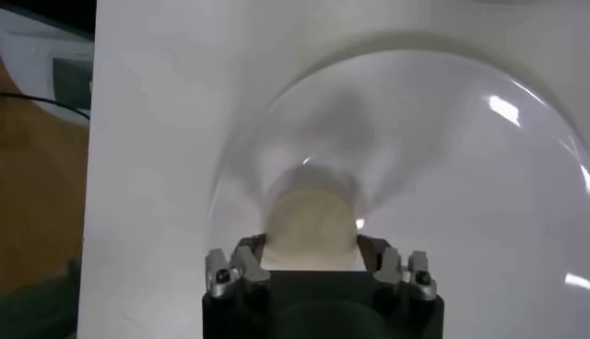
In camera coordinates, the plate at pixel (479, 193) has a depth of 0.25 metres.
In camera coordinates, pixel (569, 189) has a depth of 0.24 metres.
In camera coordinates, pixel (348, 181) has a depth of 0.25 metres.
